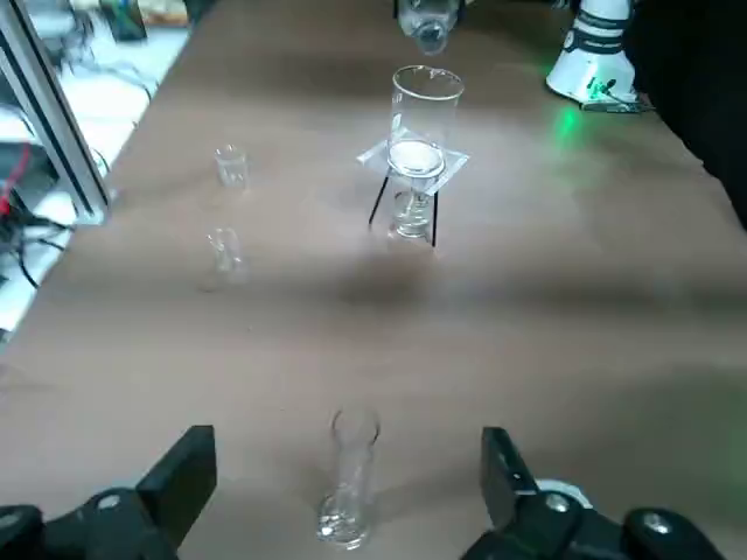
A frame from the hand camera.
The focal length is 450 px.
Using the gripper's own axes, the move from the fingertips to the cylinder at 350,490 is 2.3 cm to the left, 20.3 cm down and 29.4 cm forward.
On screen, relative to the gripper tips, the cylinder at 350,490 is lower.
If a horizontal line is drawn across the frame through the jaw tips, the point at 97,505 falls below it.
